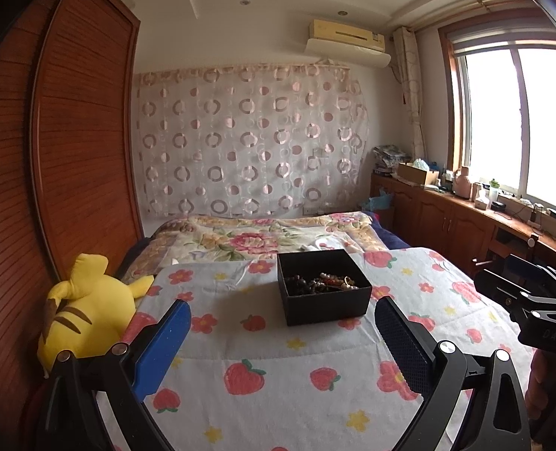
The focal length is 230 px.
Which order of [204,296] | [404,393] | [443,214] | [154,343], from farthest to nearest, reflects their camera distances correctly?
[443,214] → [204,296] → [404,393] → [154,343]

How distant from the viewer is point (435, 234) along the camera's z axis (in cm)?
142.2

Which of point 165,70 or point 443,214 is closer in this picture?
point 443,214

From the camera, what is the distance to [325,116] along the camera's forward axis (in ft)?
6.606

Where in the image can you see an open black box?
(323, 293)

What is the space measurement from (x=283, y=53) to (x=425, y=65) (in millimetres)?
1444

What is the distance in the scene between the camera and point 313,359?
0.253 m

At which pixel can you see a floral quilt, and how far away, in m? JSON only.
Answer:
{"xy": [269, 239], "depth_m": 1.261}

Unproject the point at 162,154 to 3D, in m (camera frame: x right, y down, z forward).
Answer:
(-1.092, -0.683, 1.912)

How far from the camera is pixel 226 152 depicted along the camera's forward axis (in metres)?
2.015

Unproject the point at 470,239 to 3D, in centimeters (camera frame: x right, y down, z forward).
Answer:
(122.8, 7.2, 108.8)

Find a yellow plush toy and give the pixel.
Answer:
[82, 317]

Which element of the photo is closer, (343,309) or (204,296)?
(343,309)

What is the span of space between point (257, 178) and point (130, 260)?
1.432 meters

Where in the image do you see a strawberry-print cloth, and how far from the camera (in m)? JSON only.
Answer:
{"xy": [283, 373], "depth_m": 0.234}

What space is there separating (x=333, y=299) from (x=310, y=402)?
0.147 m

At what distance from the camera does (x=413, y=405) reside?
0.536ft

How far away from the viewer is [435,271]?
1.381 ft

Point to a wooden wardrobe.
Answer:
(60, 150)

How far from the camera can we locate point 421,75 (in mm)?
1619

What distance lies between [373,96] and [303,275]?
2.356 metres

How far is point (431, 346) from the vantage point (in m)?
0.061
